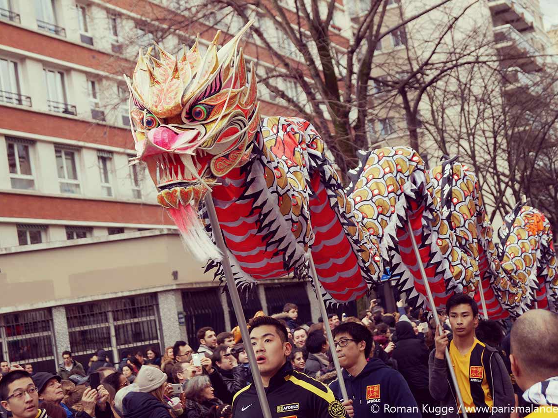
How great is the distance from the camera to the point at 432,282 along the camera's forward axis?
30.2 ft

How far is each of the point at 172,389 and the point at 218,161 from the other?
351cm

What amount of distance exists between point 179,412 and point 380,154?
309 centimetres

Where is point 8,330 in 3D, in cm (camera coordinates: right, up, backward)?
(-652, -293, -2159)

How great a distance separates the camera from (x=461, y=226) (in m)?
9.77

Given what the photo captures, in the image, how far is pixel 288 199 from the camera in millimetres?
5644

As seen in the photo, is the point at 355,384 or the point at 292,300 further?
the point at 292,300

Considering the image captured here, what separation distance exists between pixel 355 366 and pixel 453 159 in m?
4.22

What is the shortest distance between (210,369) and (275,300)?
16499mm

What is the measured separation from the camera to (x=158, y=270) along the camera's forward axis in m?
22.0

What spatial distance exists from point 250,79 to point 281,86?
91.8 ft

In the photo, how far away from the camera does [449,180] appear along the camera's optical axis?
991 cm

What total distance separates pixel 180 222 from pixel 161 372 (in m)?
2.59

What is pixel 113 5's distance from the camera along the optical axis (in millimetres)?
27487

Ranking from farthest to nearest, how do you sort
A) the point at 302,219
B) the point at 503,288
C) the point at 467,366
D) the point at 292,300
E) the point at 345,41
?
the point at 345,41 > the point at 292,300 > the point at 503,288 > the point at 467,366 > the point at 302,219

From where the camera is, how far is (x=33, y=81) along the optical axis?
25040 mm

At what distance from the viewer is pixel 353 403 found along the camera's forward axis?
629 cm

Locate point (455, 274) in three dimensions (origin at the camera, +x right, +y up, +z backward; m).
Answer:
(1.82, -0.68, -9.17)

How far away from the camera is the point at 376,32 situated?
16.2 meters

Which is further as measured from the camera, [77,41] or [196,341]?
[77,41]

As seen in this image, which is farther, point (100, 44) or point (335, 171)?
point (100, 44)

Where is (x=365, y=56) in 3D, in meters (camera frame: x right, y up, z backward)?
(1.54, 2.73, -16.03)

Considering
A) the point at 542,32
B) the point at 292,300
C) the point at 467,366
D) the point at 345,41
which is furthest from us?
the point at 542,32
